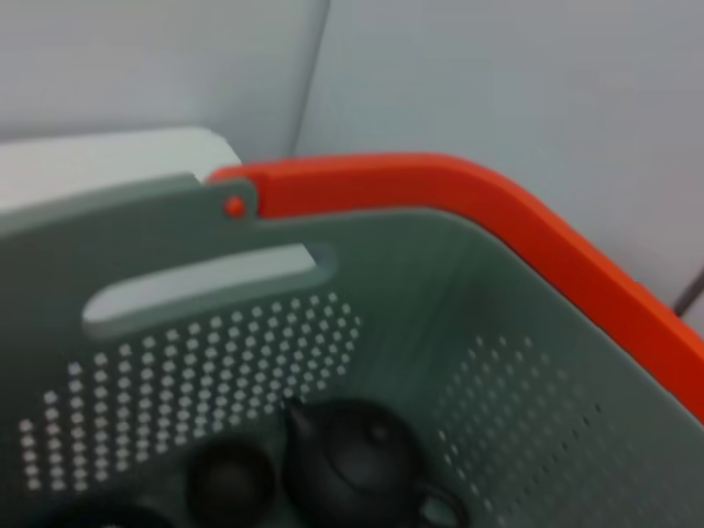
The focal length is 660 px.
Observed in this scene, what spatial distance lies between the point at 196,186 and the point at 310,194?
51mm

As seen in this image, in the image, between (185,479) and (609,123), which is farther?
(609,123)

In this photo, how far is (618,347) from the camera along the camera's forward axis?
277mm

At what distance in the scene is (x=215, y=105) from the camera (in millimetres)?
616

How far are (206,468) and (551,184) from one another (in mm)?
287

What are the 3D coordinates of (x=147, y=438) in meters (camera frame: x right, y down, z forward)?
(-0.102, 0.083, 0.323)

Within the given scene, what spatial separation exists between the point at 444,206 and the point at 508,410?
10.9cm

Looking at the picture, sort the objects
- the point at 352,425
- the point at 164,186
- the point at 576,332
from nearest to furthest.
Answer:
the point at 164,186 → the point at 576,332 → the point at 352,425

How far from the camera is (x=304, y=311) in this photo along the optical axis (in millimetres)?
328

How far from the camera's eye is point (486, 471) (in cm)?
35.7

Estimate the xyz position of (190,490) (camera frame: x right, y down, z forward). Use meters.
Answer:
(-0.085, 0.113, 0.339)

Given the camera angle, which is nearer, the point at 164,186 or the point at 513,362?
the point at 164,186

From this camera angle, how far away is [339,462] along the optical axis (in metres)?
0.338

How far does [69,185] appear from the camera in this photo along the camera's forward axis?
52.0cm

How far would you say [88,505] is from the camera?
0.320 meters

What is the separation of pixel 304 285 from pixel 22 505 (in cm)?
15.4

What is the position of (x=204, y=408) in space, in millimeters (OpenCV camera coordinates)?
(-78, 71, 336)

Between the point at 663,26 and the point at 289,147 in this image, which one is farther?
the point at 289,147

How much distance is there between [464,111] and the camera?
0.506 meters

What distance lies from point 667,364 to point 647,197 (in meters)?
0.173

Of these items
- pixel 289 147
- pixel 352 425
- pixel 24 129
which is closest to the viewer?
pixel 352 425

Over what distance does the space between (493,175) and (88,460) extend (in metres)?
0.224

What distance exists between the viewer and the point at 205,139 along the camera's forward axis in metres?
0.617
